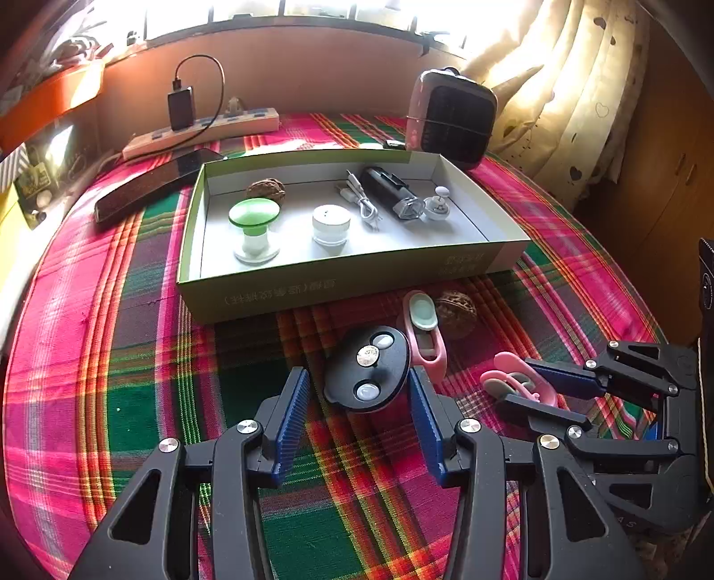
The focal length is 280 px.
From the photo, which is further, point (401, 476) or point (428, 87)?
point (428, 87)

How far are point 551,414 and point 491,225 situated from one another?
0.173 m

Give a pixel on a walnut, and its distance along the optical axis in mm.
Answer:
(455, 312), 143 mm

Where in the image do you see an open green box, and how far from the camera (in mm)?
(335, 286), 148 mm

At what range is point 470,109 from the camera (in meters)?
0.258

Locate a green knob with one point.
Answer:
[255,223]

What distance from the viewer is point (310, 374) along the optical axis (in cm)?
13.3

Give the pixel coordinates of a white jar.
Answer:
[330,223]

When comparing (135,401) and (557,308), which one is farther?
(557,308)

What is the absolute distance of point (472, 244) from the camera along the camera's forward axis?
16.0 centimetres

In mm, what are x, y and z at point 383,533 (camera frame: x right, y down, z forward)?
(12, 100, 89)

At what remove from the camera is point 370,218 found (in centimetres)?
20.8

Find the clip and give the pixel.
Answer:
(513, 379)

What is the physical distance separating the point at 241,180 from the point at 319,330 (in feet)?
0.530

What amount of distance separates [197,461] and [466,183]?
0.284m

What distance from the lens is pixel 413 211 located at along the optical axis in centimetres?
21.8

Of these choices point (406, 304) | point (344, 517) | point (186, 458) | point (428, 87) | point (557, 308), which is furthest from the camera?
point (428, 87)

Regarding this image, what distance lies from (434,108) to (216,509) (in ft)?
1.230

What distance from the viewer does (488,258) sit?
179mm

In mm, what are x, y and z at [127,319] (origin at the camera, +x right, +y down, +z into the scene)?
(-146, 10, 130)

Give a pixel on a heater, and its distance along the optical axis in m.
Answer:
[451, 116], 0.266 m

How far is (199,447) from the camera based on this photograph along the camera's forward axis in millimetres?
67

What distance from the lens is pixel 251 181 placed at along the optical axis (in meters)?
0.216
